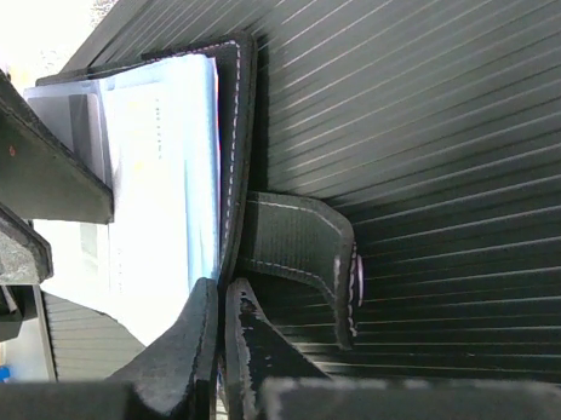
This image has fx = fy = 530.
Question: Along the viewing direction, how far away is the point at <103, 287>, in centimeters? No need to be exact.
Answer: 19 cm

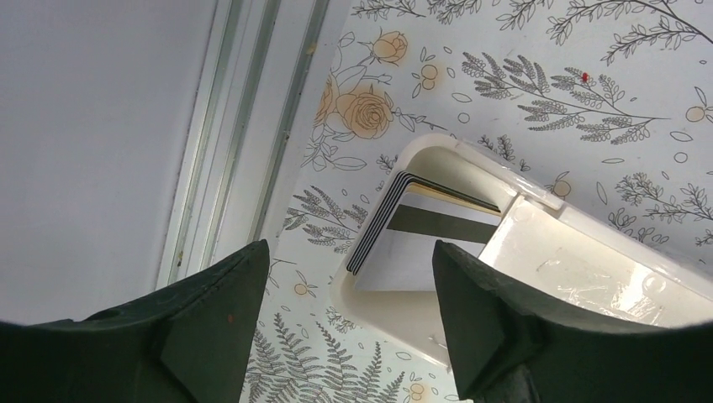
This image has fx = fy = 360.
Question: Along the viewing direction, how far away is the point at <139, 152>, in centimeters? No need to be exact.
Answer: 24 cm

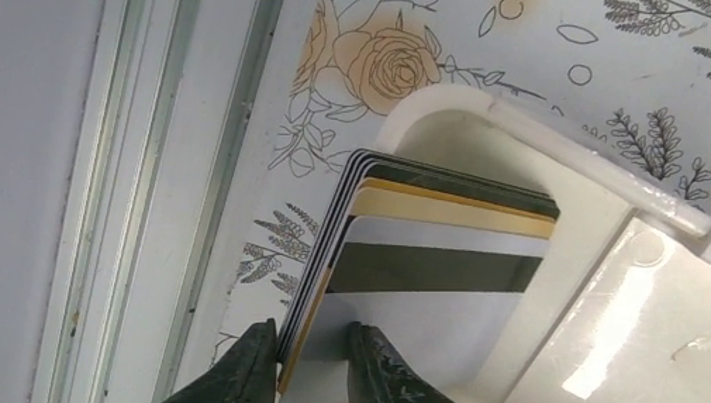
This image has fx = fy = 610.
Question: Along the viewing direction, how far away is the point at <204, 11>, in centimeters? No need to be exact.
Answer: 22 cm

